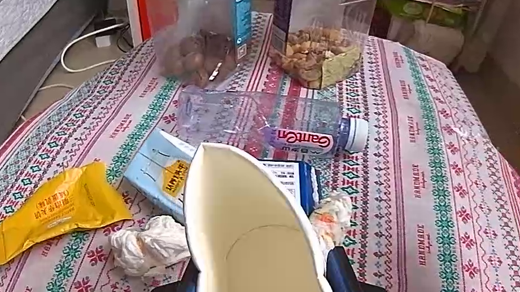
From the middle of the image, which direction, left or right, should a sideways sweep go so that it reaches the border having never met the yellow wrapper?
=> right
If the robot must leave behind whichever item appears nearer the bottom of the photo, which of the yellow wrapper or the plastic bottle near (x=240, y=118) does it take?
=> the plastic bottle
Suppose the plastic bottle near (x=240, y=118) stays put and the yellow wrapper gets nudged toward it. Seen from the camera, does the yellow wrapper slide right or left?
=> right
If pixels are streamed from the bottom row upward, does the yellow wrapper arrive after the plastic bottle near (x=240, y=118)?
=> no
